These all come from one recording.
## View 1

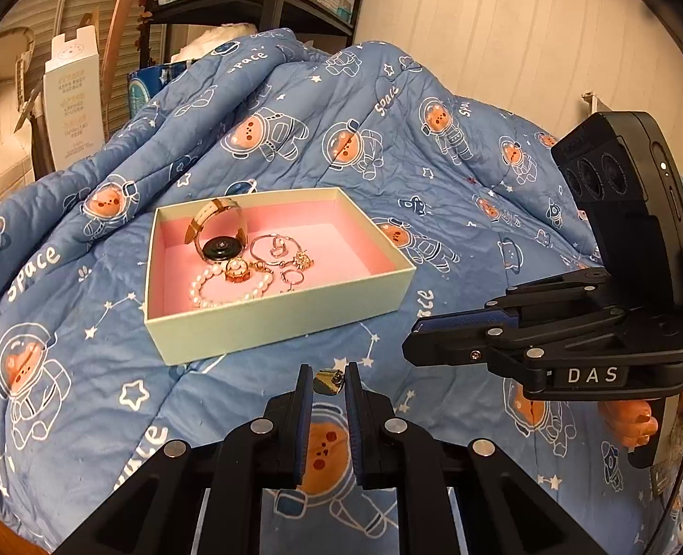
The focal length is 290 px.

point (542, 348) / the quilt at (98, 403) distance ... 0.24 m
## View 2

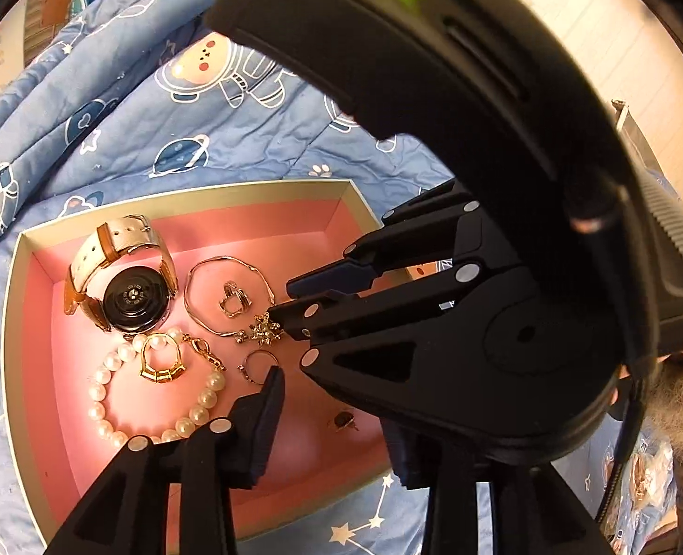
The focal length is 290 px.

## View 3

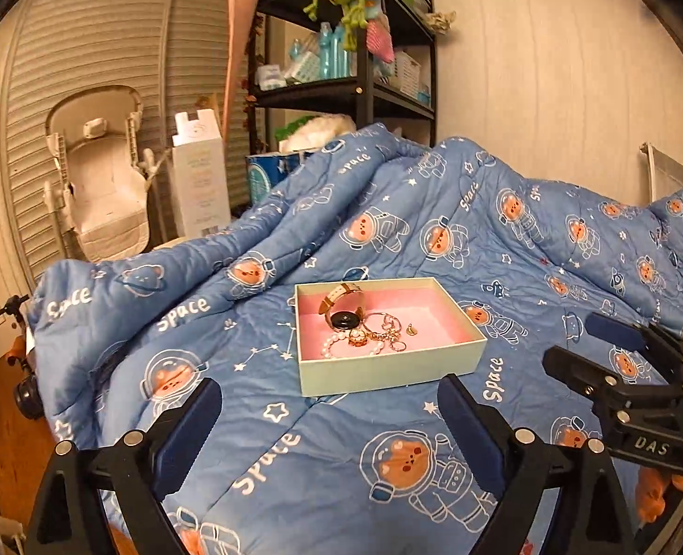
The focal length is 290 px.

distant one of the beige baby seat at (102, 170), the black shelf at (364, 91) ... the beige baby seat
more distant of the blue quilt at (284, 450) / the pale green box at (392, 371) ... the pale green box
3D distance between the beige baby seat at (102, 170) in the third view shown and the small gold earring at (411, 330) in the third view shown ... 1.37 m
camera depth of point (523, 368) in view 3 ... 0.29 m
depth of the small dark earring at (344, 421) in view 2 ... 0.14 m
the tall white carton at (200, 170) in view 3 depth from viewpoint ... 0.54 m
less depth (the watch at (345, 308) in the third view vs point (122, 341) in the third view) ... point (122, 341) in the third view
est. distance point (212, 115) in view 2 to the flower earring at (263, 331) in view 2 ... 0.16 m
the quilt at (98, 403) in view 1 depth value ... 0.12 m
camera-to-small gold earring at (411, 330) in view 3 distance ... 0.36 m
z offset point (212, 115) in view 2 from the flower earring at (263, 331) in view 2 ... 0.03 m
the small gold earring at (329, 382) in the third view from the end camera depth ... 0.12 m
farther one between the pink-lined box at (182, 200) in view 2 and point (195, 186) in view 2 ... point (195, 186) in view 2
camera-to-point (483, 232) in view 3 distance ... 0.51 m
